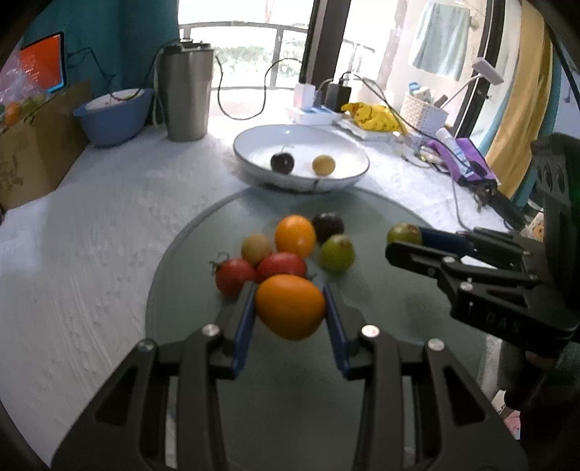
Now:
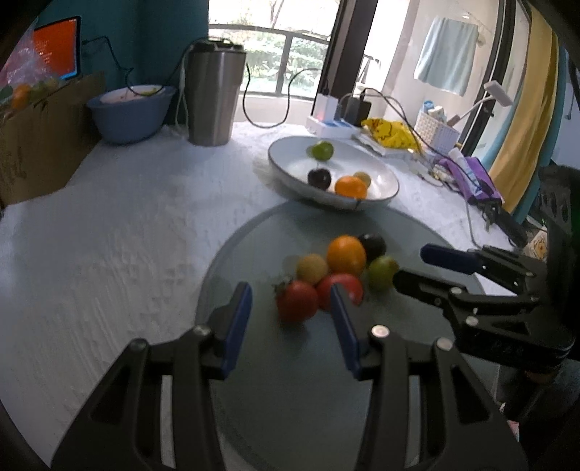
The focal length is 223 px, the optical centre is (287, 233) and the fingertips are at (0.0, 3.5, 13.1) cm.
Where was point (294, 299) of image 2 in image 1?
[231, 275]
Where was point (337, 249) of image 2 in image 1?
[283, 229]
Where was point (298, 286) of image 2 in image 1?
[235, 263]
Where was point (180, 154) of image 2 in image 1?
[158, 150]
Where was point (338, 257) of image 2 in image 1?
[284, 237]
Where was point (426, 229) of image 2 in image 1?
[402, 209]
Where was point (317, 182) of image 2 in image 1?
[280, 166]
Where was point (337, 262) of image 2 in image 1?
[283, 241]
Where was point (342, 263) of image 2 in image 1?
[287, 242]
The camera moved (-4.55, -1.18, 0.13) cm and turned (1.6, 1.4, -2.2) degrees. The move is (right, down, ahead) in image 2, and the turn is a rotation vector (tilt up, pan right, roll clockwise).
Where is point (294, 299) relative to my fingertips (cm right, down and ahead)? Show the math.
Same point in image 1: (231, 275)
Lens distortion: small
With the camera's turn undone = (231, 275) rotated by (-1.6, -1.4, 2.2) degrees = (223, 279)
Parallax in x = 223 - 294 = -71 px
Pixels from centre = 223 - 287 = -64 px
Depth = (focal length * move right - pixels from centre * move ahead) / parallax = (223 * (-4.55) - (-64) * 0.13) / (-71) = (-1014.65 - (-8.32)) / (-71) = -1006.33 / (-71) = 14.2 cm
Right of the camera = (x - centre x) * depth / focal length = (294 - 287) * 14.2 / 223 = 0.4 cm
Down from the camera = (y - centre y) * depth / focal length = (299 - 233) * 14.2 / 223 = 4.2 cm
From the fingertips = (right, down, depth) - fingertips = (0.4, 4.2, 14.2) - (0.0, 3.5, 13.1) = (0.4, 0.7, 1.1) cm
Between the fingers? maybe
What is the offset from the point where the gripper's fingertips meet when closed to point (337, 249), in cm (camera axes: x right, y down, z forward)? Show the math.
Same point in image 1: (283, 229)
Lens distortion: small
With the camera's turn undone = (283, 229) rotated by (-1.6, -1.4, 2.2) degrees = (278, 235)
Parallax in x = 278 - 337 = -59 px
Pixels from centre = 278 - 287 = -9 px
Depth = (focal length * move right - pixels from centre * move ahead) / parallax = (223 * (-4.55) - (-9) * 0.13) / (-59) = (-1014.65 - (-1.17)) / (-59) = -1013.48 / (-59) = 17.2 cm
Right of the camera = (x - centre x) * depth / focal length = (337 - 287) * 17.2 / 223 = 3.9 cm
Down from the camera = (y - centre y) * depth / focal length = (249 - 233) * 17.2 / 223 = 1.2 cm
From the fingertips = (right, down, depth) - fingertips = (3.9, 1.2, 17.2) - (0.0, 3.5, 13.1) = (3.9, -2.3, 4.1) cm
Between the fingers? no
